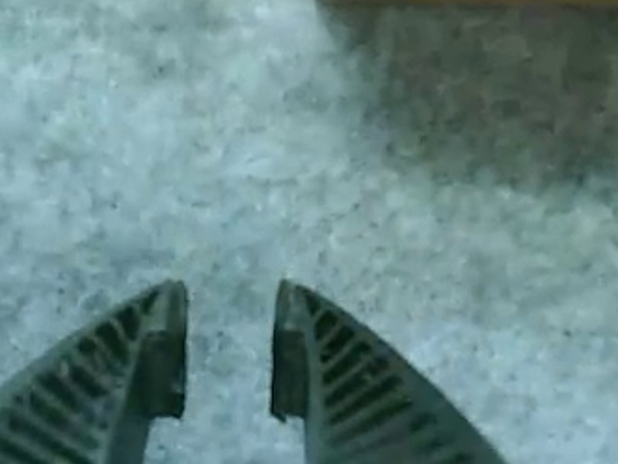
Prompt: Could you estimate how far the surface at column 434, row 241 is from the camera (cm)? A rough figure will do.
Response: approximately 15 cm

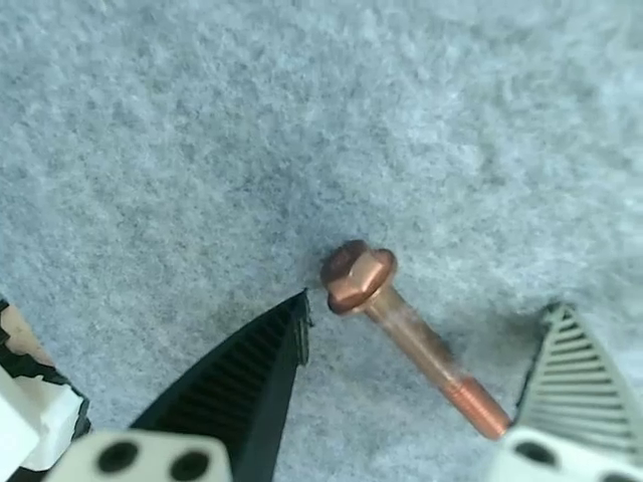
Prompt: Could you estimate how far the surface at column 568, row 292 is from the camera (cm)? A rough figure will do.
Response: approximately 11 cm

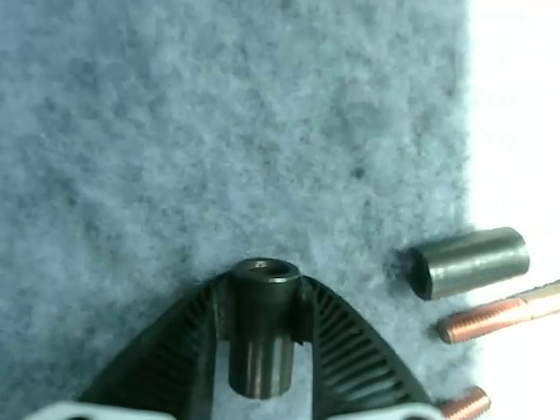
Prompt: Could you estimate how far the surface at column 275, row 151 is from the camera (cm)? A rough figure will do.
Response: approximately 12 cm

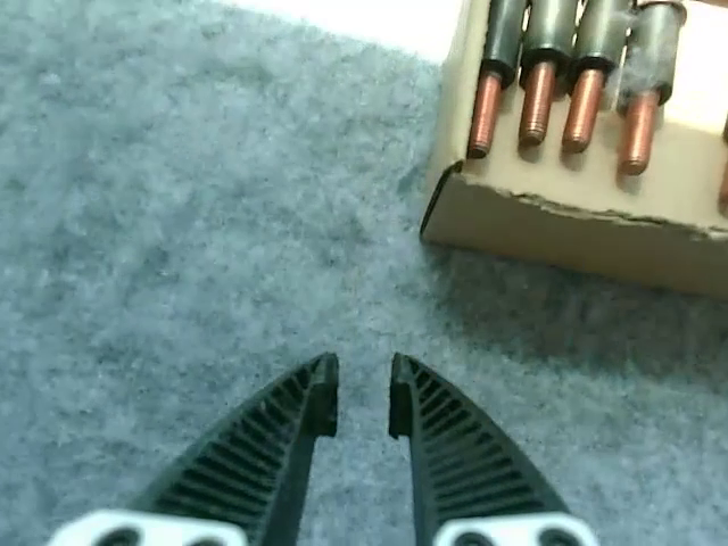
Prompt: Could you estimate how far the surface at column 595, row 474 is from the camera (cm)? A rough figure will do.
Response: approximately 16 cm

